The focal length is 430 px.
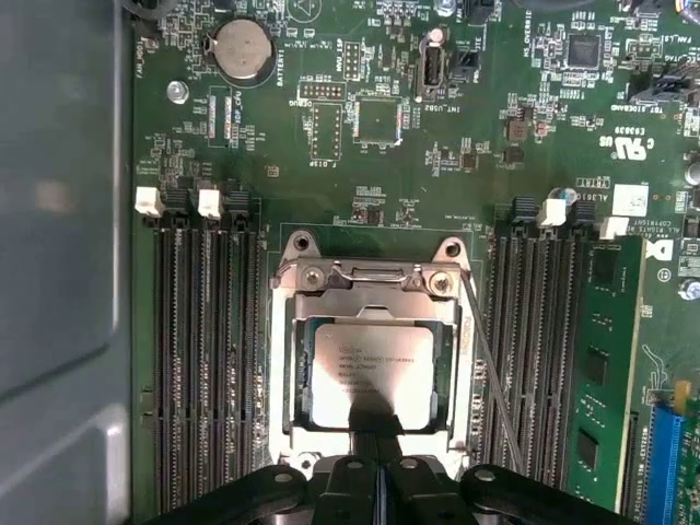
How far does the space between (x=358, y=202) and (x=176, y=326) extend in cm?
8.3

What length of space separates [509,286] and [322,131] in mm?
91

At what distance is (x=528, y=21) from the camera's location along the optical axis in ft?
0.519

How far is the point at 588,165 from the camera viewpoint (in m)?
0.163

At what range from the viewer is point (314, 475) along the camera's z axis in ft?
0.367

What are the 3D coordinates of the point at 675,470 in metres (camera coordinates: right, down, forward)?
(0.123, 0.077, 0.162)

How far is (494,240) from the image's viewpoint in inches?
6.47

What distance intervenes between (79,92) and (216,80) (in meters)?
0.046

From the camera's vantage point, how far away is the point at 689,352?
0.169 m

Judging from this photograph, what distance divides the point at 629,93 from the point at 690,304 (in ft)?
0.280

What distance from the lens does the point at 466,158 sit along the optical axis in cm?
16.1

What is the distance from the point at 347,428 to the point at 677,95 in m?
0.173

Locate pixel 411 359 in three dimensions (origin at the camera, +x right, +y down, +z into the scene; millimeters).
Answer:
(23, 34, 159)

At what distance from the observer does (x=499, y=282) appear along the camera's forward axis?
0.537 feet

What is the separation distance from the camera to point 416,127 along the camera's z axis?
0.527ft

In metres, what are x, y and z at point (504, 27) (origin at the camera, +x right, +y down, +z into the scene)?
(0.057, -0.089, 0.158)

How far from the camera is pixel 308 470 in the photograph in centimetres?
16.2

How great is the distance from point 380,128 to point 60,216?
0.356 feet
